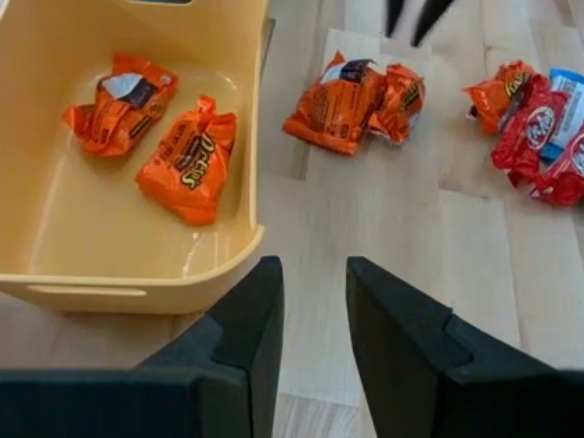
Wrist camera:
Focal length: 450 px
> After a horizontal flip of the image, would the red wrapper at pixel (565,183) sit on the right side of the orange packet at pixel (180,179)?
No.
> If paper is unrolled rightward across the image from beyond both, which of the red wrapper or the orange packet at pixel (180,179) vanishes under it second?
The red wrapper.
> If this photo were printed on thin paper and viewed from the printed side, on which side would the yellow bin at pixel (29,219) be: right or left?
Left.
